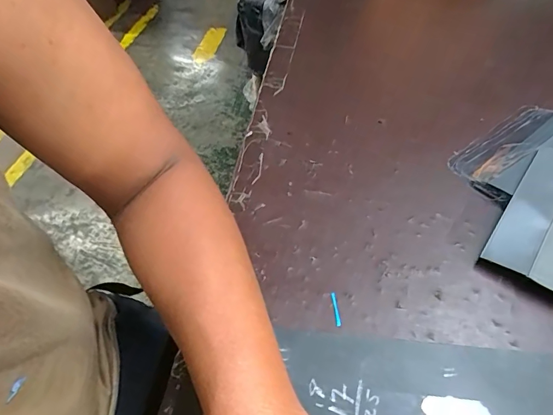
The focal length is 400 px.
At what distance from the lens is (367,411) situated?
1.054 feet

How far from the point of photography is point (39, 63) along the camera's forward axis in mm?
220

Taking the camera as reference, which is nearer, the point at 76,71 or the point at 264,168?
the point at 76,71

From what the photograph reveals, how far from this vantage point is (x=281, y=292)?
40.4cm

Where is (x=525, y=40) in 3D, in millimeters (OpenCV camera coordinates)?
(622, -414, 956)

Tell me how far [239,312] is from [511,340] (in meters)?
0.267

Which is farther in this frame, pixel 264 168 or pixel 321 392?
pixel 264 168

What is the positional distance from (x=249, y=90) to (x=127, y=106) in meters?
1.512

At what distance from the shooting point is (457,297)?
0.385 m

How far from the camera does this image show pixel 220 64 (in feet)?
7.661

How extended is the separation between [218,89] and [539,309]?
1979 mm

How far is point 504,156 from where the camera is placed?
0.520m

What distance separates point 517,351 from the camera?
34.7 cm

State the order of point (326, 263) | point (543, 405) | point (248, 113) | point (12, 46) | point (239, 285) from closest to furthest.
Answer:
point (12, 46) < point (239, 285) < point (543, 405) < point (326, 263) < point (248, 113)

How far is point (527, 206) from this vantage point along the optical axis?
0.440 metres

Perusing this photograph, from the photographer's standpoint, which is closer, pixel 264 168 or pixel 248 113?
pixel 264 168

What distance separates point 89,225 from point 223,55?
1430 millimetres

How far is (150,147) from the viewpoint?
0.998ft

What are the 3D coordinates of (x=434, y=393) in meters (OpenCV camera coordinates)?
(0.136, 0.161, 0.328)

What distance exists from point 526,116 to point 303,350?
0.496 m

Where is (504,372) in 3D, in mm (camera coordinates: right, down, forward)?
(204, 147, 335)

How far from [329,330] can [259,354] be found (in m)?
0.142

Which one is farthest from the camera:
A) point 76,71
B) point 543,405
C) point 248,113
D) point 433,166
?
point 248,113
